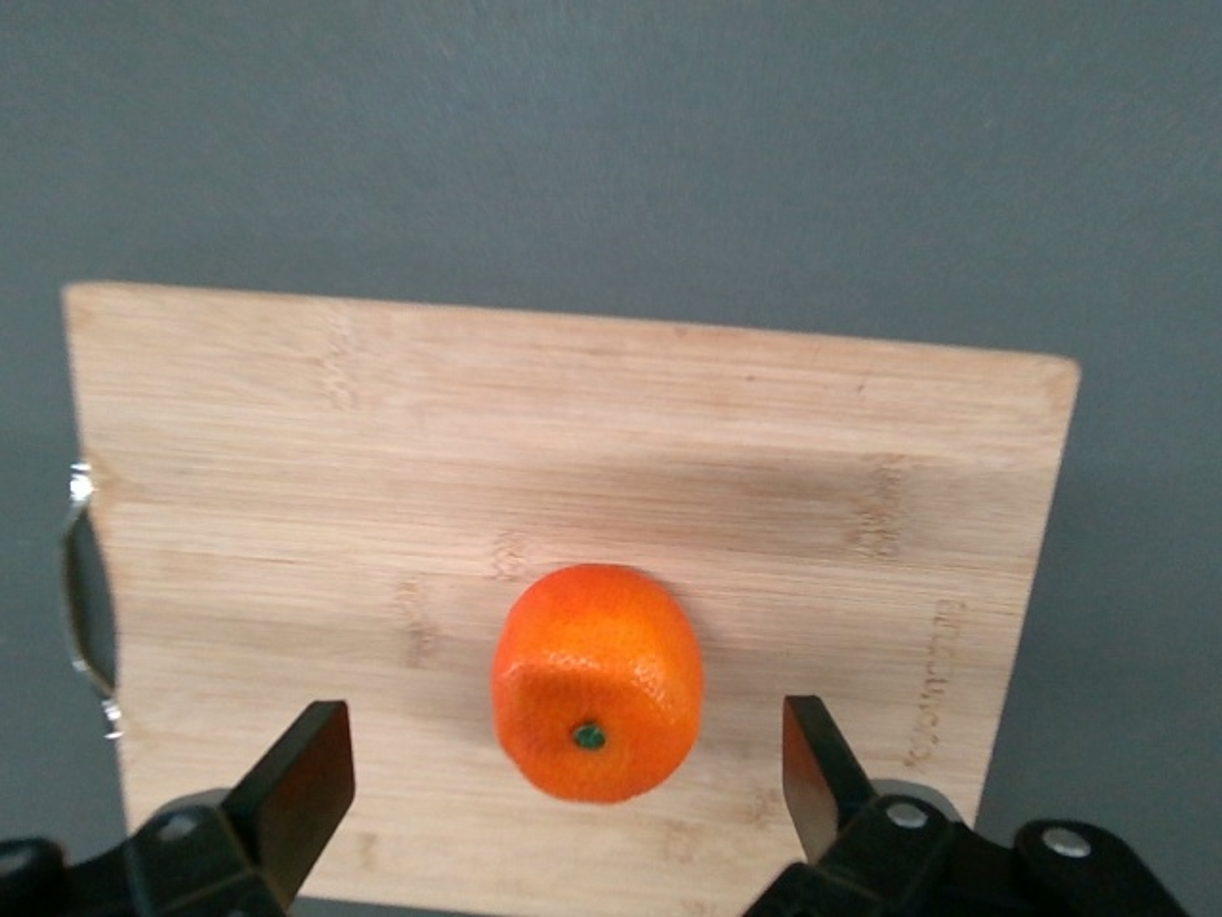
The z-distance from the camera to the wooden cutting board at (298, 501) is 25.7 cm.
